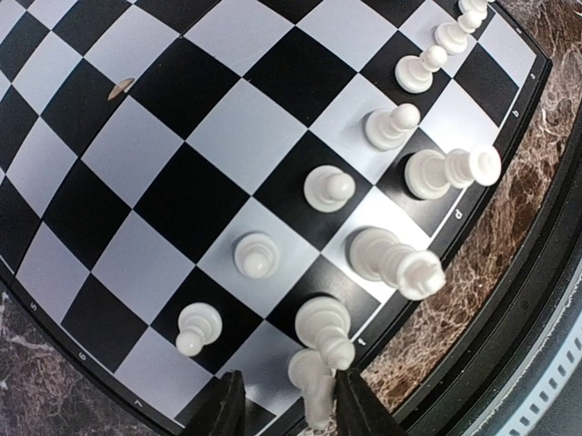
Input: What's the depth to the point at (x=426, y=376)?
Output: 13.2 cm
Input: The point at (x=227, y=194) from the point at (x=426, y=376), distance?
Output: 12.9 cm
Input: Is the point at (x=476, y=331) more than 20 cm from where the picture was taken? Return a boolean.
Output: false
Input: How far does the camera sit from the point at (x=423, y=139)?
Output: 11.1 cm
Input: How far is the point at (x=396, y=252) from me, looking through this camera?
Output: 8.2 cm
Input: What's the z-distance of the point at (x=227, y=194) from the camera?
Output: 10.7 cm
